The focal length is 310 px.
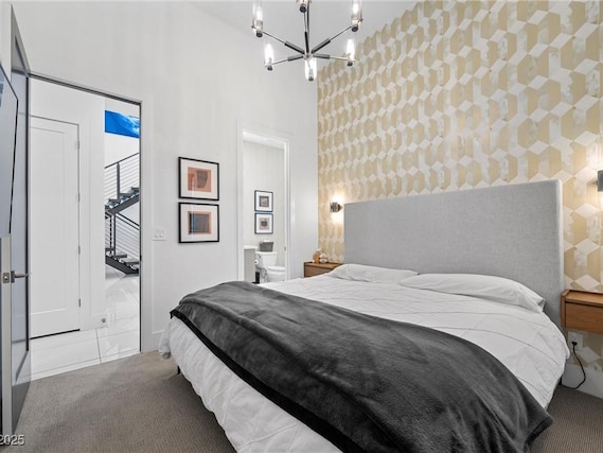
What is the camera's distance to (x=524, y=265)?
7.95 ft

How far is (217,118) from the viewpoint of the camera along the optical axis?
3.52 m

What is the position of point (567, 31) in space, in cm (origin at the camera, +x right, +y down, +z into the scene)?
(203, -149, 238)

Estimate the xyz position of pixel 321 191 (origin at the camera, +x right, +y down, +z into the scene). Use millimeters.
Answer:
(292, -505, 4525)

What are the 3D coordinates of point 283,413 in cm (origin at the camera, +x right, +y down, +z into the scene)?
(-6, 67, 114)

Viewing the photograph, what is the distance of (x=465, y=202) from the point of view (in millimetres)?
2800

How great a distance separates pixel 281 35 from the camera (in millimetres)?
3773

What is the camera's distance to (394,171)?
3561mm

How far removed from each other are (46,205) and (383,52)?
4175 mm

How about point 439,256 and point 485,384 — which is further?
point 439,256

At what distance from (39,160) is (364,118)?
3.70m

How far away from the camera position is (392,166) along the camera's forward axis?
358 cm

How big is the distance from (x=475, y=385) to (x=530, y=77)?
104 inches

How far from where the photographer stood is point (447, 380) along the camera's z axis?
1032 millimetres

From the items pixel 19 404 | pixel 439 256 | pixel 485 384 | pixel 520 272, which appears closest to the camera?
pixel 485 384

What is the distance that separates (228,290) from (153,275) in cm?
112

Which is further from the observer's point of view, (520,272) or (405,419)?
(520,272)

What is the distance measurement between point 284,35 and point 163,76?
154cm

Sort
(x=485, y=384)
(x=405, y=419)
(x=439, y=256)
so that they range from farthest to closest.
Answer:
(x=439, y=256) > (x=485, y=384) > (x=405, y=419)

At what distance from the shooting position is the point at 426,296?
236 cm

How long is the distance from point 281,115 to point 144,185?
1980mm

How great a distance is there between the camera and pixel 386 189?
3.66 metres

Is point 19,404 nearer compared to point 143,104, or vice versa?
point 19,404
